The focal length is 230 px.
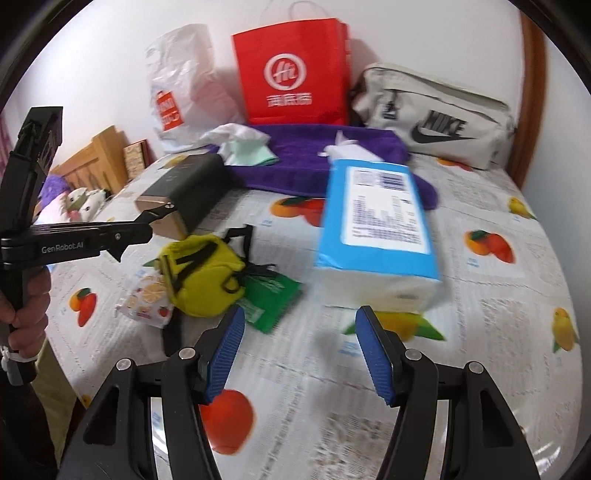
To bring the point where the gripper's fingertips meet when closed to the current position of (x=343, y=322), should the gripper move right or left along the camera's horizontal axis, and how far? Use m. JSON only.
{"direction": "right", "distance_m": 0.034}

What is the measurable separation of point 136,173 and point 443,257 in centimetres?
106.8

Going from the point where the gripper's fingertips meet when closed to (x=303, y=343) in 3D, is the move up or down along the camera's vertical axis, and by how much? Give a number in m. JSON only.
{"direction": "down", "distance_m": 0.035}

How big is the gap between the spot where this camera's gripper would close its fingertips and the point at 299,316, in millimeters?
56

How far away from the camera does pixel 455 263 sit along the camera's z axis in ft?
0.662

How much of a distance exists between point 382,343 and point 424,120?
0.427 m

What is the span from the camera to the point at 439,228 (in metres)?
0.240

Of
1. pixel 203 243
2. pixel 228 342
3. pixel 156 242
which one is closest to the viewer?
pixel 228 342

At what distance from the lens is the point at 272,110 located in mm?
433

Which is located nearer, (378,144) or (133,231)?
(133,231)

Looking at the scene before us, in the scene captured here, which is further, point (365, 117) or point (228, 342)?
point (365, 117)

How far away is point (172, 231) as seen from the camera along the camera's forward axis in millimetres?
256

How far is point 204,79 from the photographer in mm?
364

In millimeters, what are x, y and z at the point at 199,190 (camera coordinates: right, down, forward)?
(-130, -78, 265)

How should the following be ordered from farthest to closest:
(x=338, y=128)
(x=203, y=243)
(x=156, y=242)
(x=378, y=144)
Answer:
1. (x=338, y=128)
2. (x=378, y=144)
3. (x=156, y=242)
4. (x=203, y=243)

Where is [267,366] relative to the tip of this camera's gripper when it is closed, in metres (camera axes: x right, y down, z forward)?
(-0.026, 0.051, 0.026)

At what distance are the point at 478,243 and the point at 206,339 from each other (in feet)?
0.964

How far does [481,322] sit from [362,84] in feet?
1.625

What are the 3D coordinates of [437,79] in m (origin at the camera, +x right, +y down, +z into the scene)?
(0.267, -0.335, 0.286)

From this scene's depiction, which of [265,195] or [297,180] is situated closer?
[297,180]

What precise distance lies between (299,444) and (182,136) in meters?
0.597

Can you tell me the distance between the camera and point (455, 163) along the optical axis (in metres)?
0.360

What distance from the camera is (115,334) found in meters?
0.173

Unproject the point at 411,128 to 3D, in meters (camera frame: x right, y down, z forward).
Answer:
(0.213, -0.234, 0.353)

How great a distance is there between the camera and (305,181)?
28.2 centimetres

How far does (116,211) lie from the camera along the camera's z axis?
34.8 cm

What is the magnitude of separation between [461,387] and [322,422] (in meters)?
0.104
